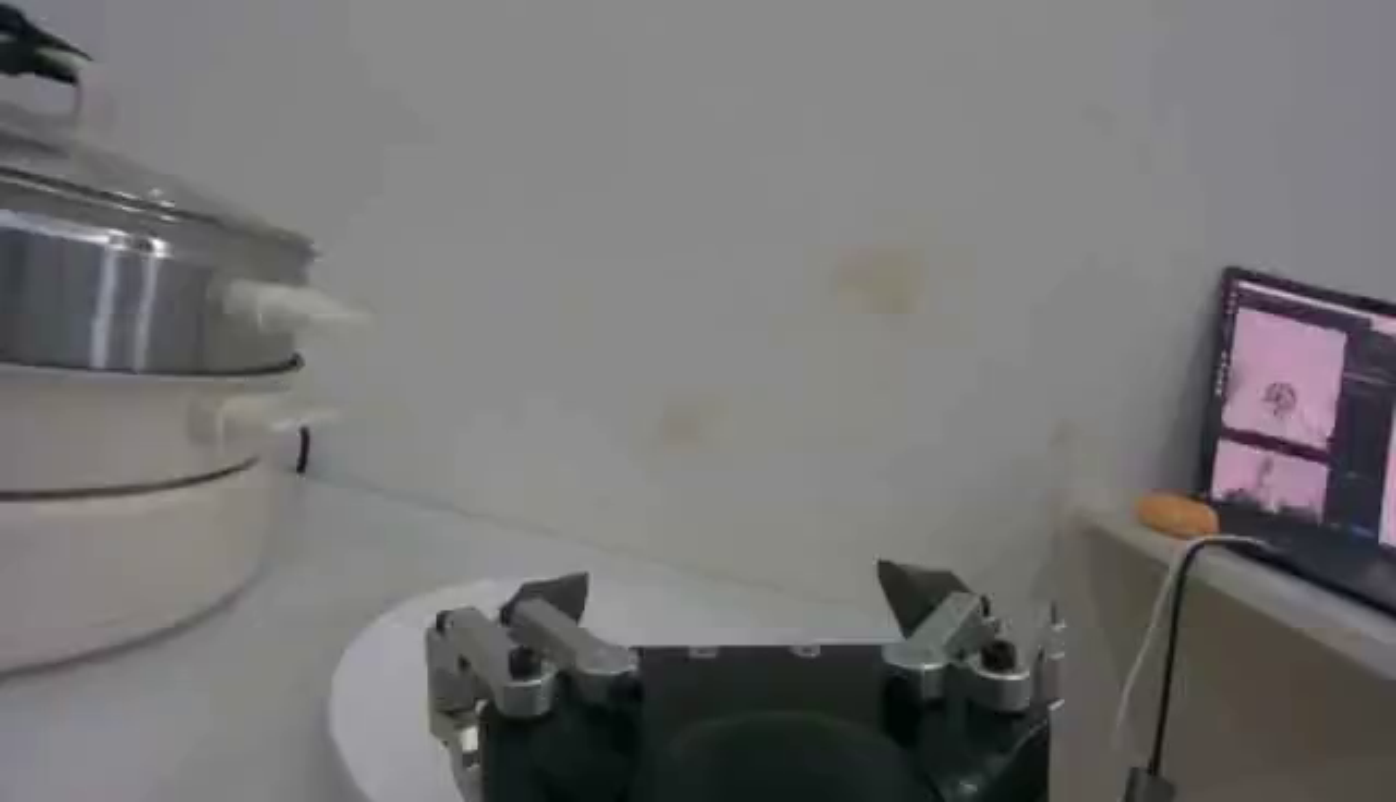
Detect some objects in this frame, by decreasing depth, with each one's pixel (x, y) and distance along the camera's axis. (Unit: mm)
- black laptop: [1298, 441]; 634 mm
- orange bread roll: [1165, 513]; 574 mm
- white plate: [378, 711]; 335 mm
- white electric steamer pot: [151, 323]; 327 mm

